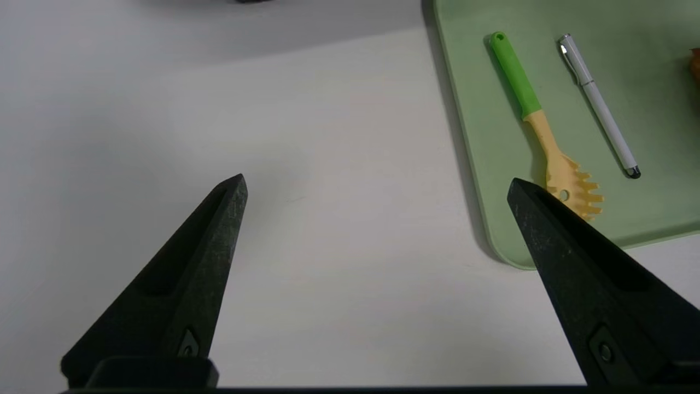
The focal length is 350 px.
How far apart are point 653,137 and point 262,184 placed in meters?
0.344

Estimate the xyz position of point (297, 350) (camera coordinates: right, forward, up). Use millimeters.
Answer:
(-41, 282, -121)

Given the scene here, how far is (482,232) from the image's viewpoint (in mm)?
297

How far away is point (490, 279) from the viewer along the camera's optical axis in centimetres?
29.3

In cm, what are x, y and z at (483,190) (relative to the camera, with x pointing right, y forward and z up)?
(11.4, 29.8, 0.7)

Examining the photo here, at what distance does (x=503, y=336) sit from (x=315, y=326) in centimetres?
15.5

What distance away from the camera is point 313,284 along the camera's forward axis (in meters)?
0.287

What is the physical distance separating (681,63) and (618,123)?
8.2 cm

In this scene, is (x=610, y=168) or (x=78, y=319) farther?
(x=610, y=168)

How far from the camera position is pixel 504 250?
294 millimetres

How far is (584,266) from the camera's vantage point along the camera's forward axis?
8.3cm

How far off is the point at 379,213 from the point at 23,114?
30.8 centimetres

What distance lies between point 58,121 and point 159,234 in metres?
0.128

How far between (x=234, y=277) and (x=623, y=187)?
0.340 metres

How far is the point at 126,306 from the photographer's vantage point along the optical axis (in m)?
0.071

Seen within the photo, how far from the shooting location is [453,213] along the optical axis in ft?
0.974

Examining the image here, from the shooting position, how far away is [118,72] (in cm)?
29.7

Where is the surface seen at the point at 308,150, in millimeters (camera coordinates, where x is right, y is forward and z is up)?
(-34, 297, 41)

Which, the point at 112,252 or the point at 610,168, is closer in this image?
the point at 112,252

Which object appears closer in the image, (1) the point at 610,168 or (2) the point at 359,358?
(2) the point at 359,358

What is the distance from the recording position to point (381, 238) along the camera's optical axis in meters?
0.293
